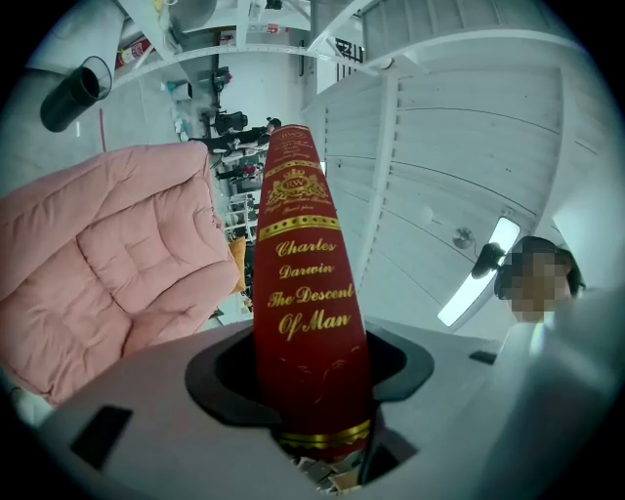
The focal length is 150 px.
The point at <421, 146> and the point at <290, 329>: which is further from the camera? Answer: the point at <421, 146>
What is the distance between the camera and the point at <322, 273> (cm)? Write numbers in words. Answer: eight centimetres
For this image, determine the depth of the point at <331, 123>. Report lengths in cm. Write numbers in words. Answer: two hundred eighty-two centimetres
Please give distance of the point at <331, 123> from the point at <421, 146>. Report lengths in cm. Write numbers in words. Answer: two hundred thirty-eight centimetres
